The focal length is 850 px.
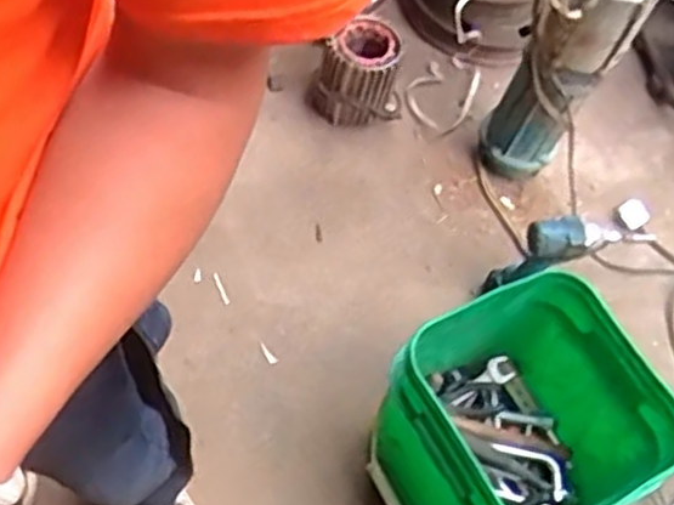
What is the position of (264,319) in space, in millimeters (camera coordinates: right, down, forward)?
(-115, 105, 1319)

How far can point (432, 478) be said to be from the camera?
1.08 metres

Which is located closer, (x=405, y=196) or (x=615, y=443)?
(x=615, y=443)

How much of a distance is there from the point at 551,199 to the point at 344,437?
21.77 inches

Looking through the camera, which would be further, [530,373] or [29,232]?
[530,373]

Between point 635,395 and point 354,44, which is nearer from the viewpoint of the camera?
point 635,395

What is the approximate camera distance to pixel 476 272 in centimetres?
139.8

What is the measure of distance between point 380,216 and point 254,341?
302 mm

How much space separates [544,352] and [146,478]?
59.1cm

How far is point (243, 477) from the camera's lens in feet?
4.02

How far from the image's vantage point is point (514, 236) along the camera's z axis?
143.2cm

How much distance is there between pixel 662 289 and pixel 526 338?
0.34m

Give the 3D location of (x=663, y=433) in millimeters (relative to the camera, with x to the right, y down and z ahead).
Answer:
(370, 209, 1032)

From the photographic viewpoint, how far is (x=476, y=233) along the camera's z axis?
143.7 centimetres

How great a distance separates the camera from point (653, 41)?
5.367 feet

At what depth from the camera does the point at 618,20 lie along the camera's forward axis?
1079 millimetres

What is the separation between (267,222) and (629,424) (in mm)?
605

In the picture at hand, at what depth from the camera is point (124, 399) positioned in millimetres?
579

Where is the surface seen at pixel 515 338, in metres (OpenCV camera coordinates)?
(0.243, 0.119, 1.222)

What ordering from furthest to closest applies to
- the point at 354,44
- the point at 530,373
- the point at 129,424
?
the point at 354,44
the point at 530,373
the point at 129,424

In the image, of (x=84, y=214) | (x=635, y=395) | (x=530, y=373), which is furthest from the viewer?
(x=530, y=373)

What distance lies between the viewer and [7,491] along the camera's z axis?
0.33 m

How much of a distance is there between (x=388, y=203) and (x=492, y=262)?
7.58 inches
